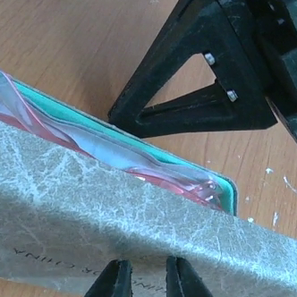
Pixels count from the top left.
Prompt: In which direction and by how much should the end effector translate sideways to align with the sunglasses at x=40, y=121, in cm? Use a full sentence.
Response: The TCP must translate sideways to align with the sunglasses at x=40, y=121, by 5 cm to the left.

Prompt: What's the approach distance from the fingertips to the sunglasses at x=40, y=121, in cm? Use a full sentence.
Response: Measured along the approach axis, the fingertips are short of the sunglasses at x=40, y=121 by 7 cm.

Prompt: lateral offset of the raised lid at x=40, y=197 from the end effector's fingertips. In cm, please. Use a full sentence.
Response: The lateral shift required before the jaws line up with the raised lid at x=40, y=197 is 2 cm to the left.

